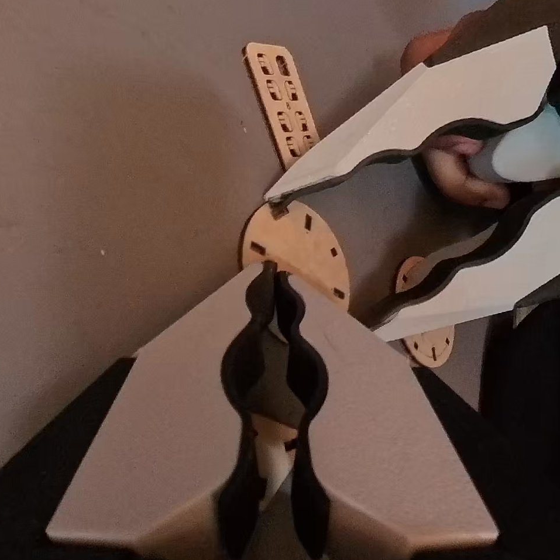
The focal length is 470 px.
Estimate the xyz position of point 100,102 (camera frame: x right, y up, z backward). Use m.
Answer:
(-0.047, 0.045, -0.129)

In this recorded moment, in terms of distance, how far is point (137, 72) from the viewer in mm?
140

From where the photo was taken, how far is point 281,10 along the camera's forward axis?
0.638ft

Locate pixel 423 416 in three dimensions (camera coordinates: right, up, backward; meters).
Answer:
(0.026, -0.025, -0.082)

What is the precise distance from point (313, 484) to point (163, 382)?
1.40 inches

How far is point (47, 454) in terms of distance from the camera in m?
0.074

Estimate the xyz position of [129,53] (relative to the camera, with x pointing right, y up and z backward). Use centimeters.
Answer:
(-4.2, 6.2, -13.9)

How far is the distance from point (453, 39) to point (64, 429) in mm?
153

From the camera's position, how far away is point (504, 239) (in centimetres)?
16.6

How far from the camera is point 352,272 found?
0.623 ft

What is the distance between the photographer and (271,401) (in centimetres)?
14.6

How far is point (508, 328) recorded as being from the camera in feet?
0.976

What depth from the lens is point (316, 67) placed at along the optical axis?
0.666 feet

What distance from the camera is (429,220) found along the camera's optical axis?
247 millimetres
